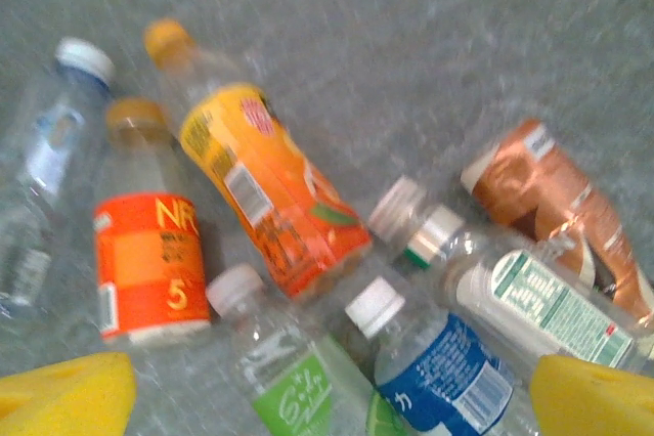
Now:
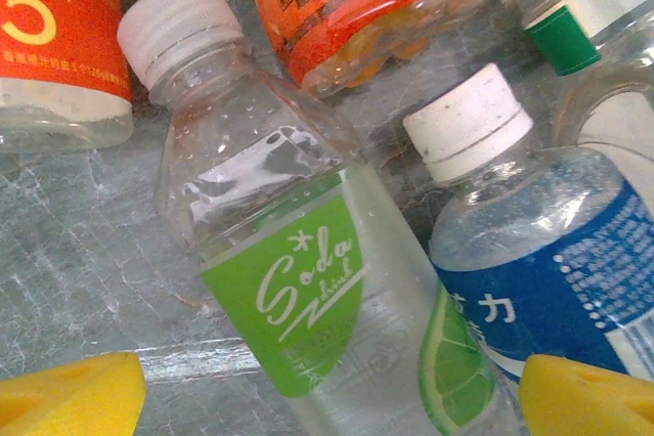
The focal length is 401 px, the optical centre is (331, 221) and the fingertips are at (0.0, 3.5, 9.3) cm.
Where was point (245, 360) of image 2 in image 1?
out of view
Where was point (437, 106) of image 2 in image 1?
[354, 302]
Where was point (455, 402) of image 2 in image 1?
out of view
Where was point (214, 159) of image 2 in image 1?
[254, 344]
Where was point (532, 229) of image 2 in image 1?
[407, 354]
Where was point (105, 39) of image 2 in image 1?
[201, 296]
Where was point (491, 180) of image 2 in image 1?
[390, 333]
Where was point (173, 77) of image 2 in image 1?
[232, 308]
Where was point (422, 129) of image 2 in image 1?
[352, 313]
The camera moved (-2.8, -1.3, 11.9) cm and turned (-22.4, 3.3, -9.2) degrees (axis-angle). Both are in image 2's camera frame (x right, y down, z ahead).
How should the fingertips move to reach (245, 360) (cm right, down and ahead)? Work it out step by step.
In image 1: out of view, so can't triangulate
Estimated depth ≈ 15.9 cm
Right of the camera = (x - centre x) · depth / focal length = (245 - 331) · 15.9 / 401 = -3.4 cm
Down from the camera = (y - centre y) · depth / focal length = (360 - 221) · 15.9 / 401 = 5.5 cm
Offset = (right, down, depth) - fingertips = (-3.4, 5.5, 15.9) - (0.0, 3.5, 9.3) = (-3.4, 2.0, 6.6) cm
Between the fingers? no
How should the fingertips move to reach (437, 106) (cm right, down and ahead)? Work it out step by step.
In image 1: (354, 302)
Lens distortion: small
Corrected for the turn = (354, 302) rotated by (22.4, -3.3, 9.2) degrees = (330, 145)
Parallax in x = 330 - 437 = -107 px
Pixels from centre = 330 - 331 = -1 px
Depth = (focal length · move right - pixels from centre · move ahead) / parallax = (401 · (-2.8) - (-1) · 11.9) / (-107) = (-1122.8 - (-11.9)) / (-107) = -1110.9 / (-107) = 10.4 cm
Right of the camera = (x - centre x) · depth / focal length = (437 - 331) · 10.4 / 401 = 2.7 cm
Down from the camera = (y - centre y) · depth / focal length = (106 - 221) · 10.4 / 401 = -3.0 cm
Offset = (right, down, depth) - fingertips = (2.7, -3.0, 10.4) - (0.0, 3.5, 9.3) = (2.7, -6.5, 1.1) cm
Between the fingers? no
